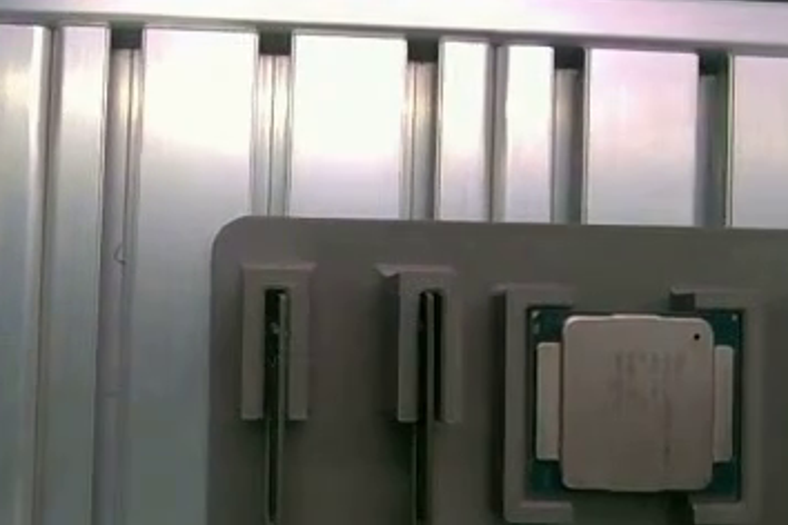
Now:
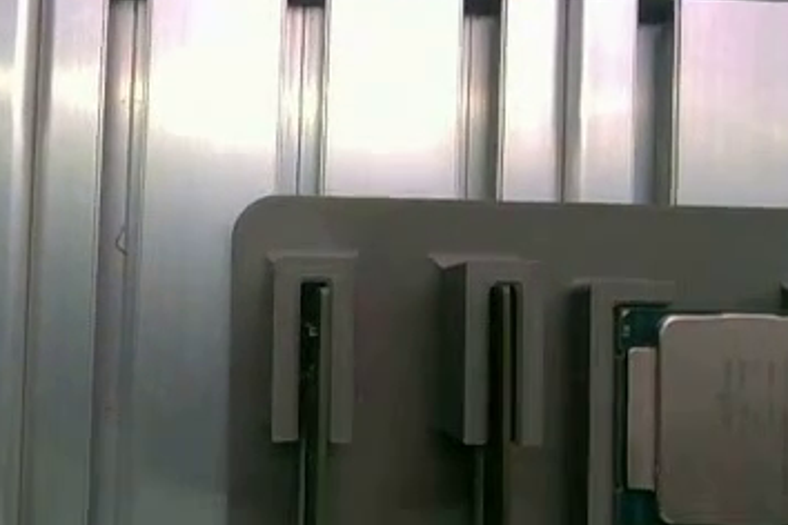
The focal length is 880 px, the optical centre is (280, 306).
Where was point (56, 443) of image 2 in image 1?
[65, 423]
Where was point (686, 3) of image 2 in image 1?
[595, 53]
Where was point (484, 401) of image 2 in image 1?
[414, 386]
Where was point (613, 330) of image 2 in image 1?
[525, 328]
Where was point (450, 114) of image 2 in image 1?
[396, 146]
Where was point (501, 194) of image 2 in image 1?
[438, 214]
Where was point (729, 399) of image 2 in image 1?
[620, 385]
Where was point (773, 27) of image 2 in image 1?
[668, 74]
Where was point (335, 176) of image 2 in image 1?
[298, 199]
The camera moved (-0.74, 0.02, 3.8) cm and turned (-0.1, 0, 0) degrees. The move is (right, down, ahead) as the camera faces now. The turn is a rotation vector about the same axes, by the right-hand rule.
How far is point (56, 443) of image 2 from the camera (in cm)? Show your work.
Same point in image 1: (65, 423)
Lens distortion: small
With the camera's turn undone = (65, 423) rotated by (0.1, 0, 0) degrees = (65, 421)
Parallax in y = 421 − 443 = -22 px
Pixels from centre = 421 − 306 = 115 px
Depth = (focal length × move down − pixels from centre × move ahead) ÷ parallax = (880 × 0.02 − 115 × 3.8) ÷ (-22) = (17.6 − 437) ÷ (-22) = -419.4 ÷ (-22) = 19.1 cm
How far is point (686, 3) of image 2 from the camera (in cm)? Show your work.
Same point in image 1: (595, 53)
Lens distortion: small
With the camera's turn undone = (595, 53) rotated by (0.1, 0, 0) degrees = (595, 51)
Parallax in x = 595 − 686 = -91 px
Pixels from centre = 595 − 280 = 315 px
Depth = (focal length × move right − pixels from centre × move ahead) ÷ parallax = (880 × (-0.74) − 315 × 3.8) ÷ (-91) = (-651.2 − 1197) ÷ (-91) = -1848.2 ÷ (-91) = 20.3 cm
